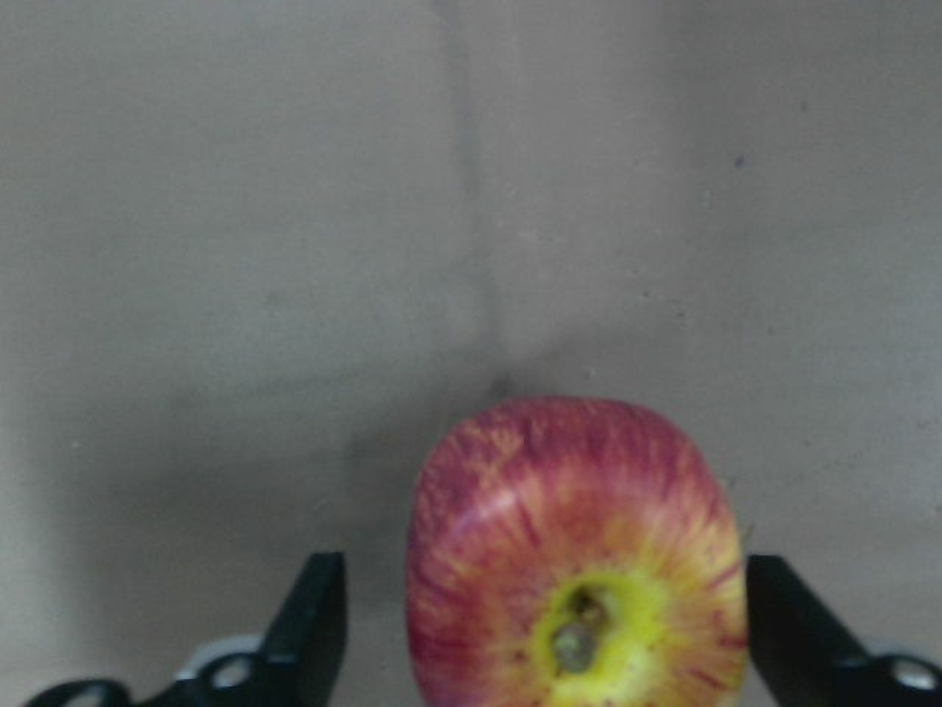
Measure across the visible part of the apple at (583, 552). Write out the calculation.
Real size ≈ 6.3 cm
Edge pixels: (408, 552), (739, 552)
Apparent size = 739 - 408 = 331 px
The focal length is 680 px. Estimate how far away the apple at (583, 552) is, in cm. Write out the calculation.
Depth = focal length · real size / apparent size = 680 · 6.3 / 331 = 12.9 cm
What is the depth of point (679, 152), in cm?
17.6
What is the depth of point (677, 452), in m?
0.134
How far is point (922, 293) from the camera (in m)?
0.181
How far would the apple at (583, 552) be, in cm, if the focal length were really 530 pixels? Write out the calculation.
Depth = focal length · real size / apparent size = 530 · 6.3 / 331 = 10.1 cm
